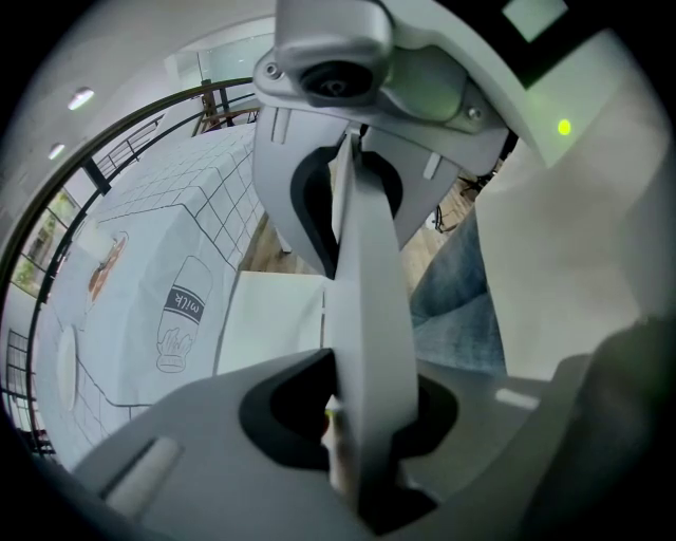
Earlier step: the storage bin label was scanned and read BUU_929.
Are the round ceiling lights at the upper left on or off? They are on.
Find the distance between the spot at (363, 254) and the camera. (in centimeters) 7.1
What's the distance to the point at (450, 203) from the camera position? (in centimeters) 153.0
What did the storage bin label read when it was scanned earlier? The storage bin label read BUU_929.
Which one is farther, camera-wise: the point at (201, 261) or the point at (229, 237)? point at (229, 237)
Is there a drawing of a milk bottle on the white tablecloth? Yes, there is.
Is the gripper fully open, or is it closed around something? The gripper is closed around a white object.
